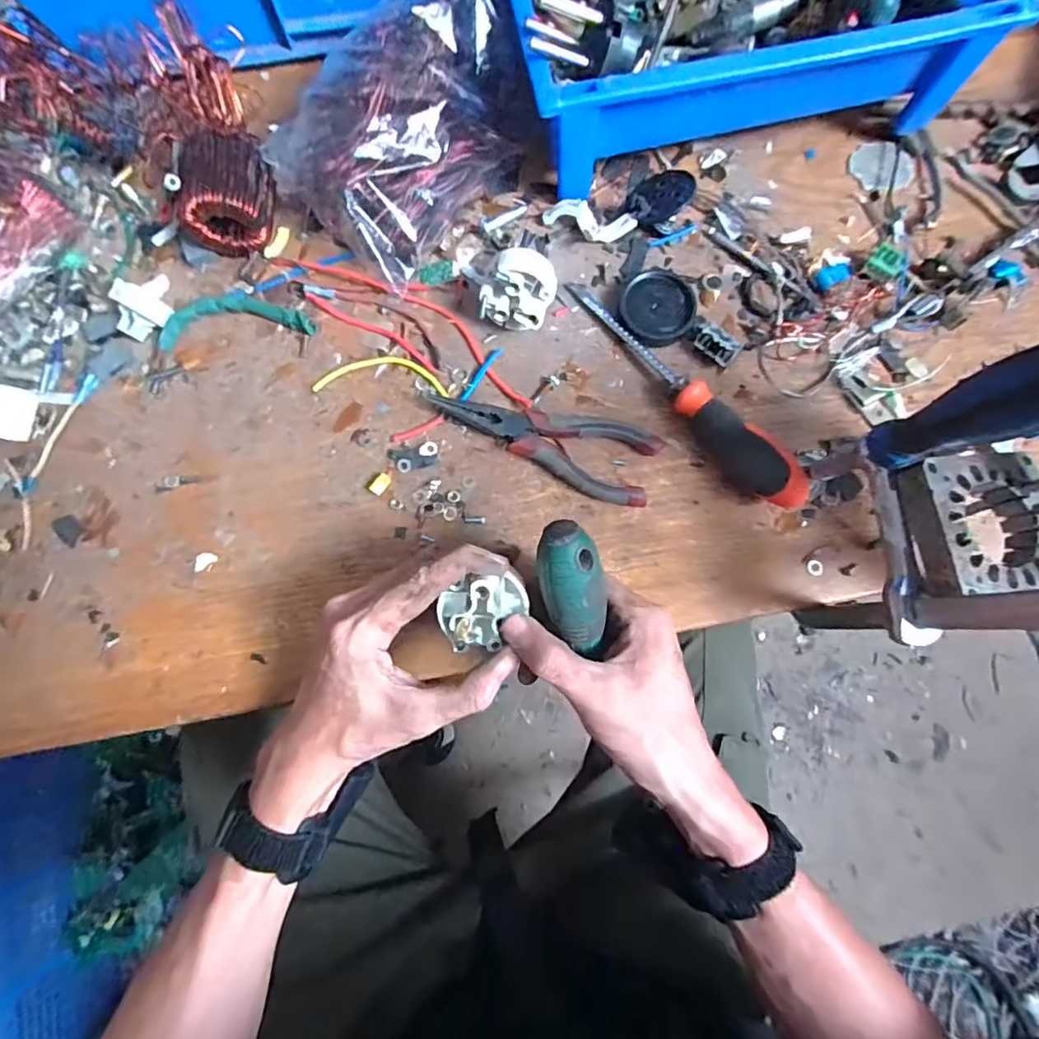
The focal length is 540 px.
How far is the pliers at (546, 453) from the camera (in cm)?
36.6
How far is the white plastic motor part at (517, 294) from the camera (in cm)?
37.0
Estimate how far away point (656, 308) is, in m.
0.38
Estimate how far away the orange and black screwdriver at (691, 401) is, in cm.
36.2
